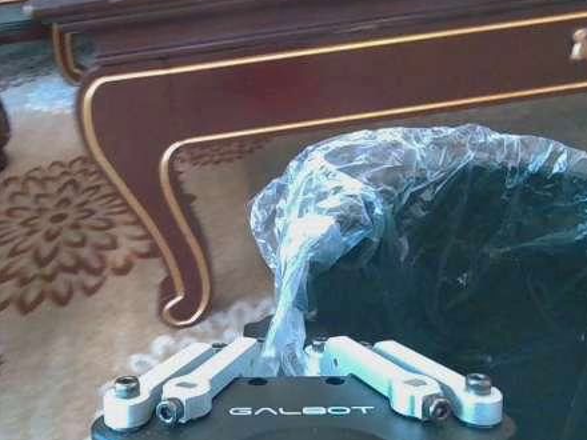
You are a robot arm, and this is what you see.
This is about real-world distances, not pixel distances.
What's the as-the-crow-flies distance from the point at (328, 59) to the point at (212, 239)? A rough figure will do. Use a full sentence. The 3D distance between the point at (328, 59) and the point at (212, 239) comes to 48 cm.
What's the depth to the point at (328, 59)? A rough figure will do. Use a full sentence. The camera is separated from the point at (328, 59) by 60 cm.
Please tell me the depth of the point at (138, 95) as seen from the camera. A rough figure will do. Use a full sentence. The distance from the camera to the point at (138, 95) is 59 cm.
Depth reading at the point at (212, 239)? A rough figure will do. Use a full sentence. The camera sees the point at (212, 239) at a depth of 99 cm.
